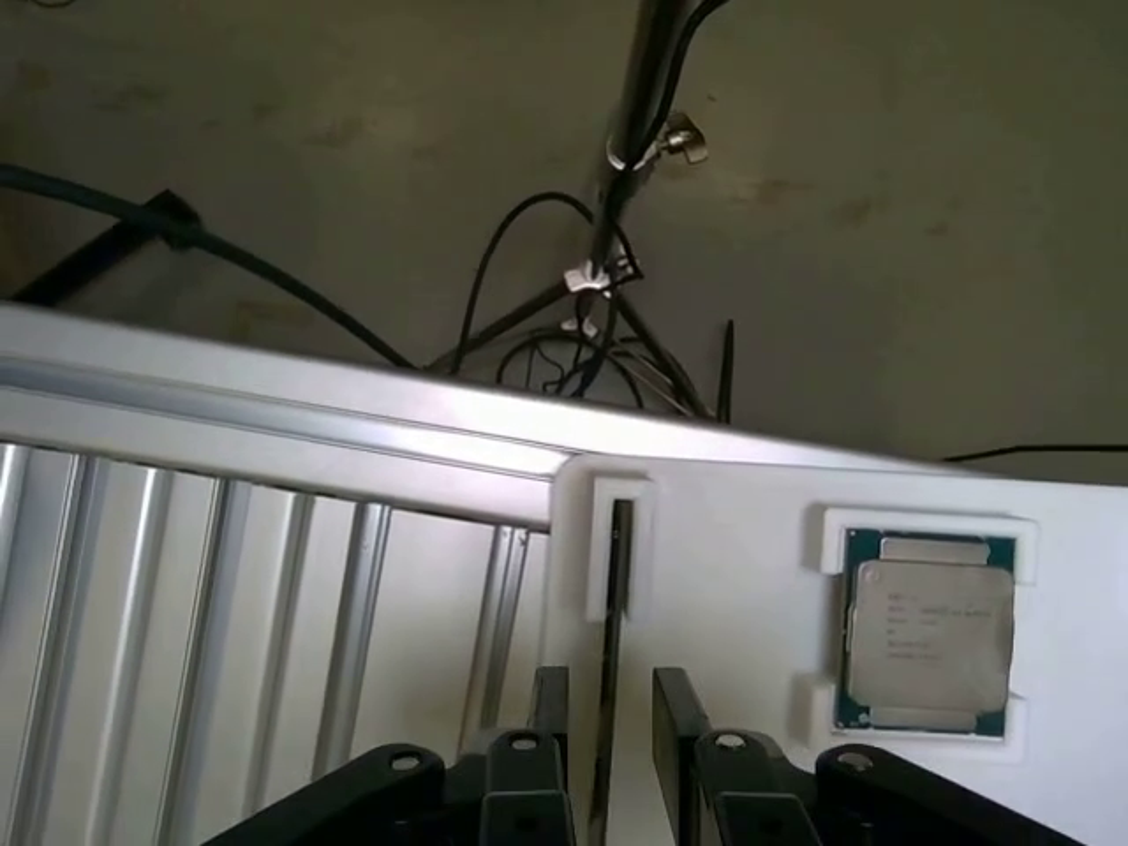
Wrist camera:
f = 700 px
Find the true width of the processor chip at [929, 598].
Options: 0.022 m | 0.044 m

0.044 m

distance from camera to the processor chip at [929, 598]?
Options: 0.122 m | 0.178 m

0.178 m

